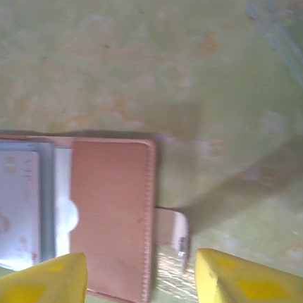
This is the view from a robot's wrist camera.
What is the remaining forward travel for the fingers to reach the card holder at [113, 220]?
1. 3.7 centimetres
2. 7.7 centimetres
3. 16.2 centimetres
2

Align with the card holder at [113, 220]: left or right?
1. left
2. right
1

